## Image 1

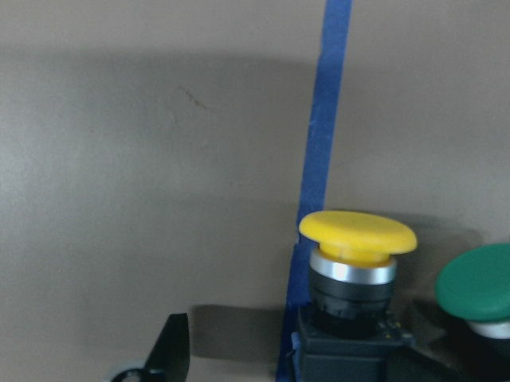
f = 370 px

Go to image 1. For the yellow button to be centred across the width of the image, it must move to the left.
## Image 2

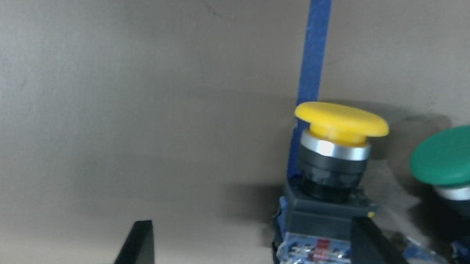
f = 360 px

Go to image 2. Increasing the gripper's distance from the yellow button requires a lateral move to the left.
